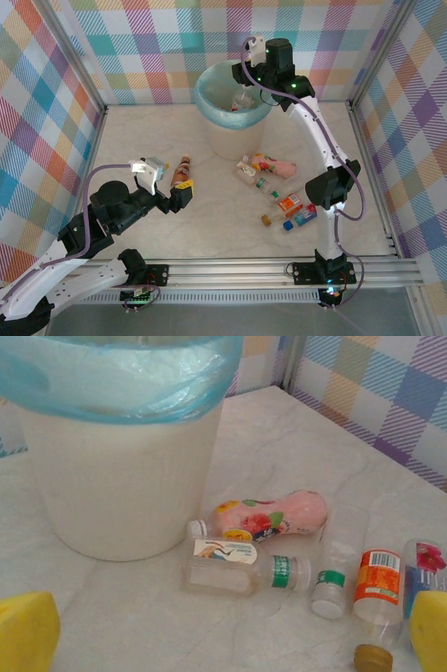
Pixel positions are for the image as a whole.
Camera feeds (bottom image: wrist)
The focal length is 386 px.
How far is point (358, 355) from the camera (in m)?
0.870
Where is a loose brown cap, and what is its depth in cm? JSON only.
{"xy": [374, 660], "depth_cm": 40.7}
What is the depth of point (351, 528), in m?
0.527
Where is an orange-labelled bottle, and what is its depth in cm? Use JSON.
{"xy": [377, 581], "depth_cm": 46.7}
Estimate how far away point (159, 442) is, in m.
0.382
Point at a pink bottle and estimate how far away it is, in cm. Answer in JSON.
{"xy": [274, 514], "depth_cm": 53.4}
